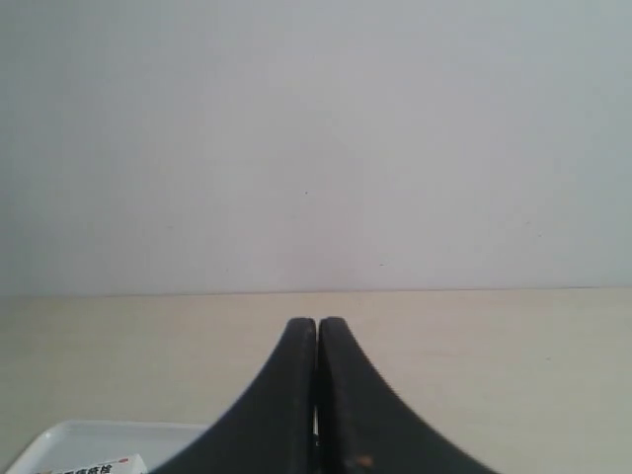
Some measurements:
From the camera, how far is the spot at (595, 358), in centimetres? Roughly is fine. 52 centimetres
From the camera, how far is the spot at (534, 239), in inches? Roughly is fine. 24 inches
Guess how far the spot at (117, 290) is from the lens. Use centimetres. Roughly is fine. 81 centimetres
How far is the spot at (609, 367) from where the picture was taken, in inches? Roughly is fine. 20 inches
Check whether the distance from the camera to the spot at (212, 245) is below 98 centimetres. yes
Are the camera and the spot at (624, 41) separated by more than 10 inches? yes
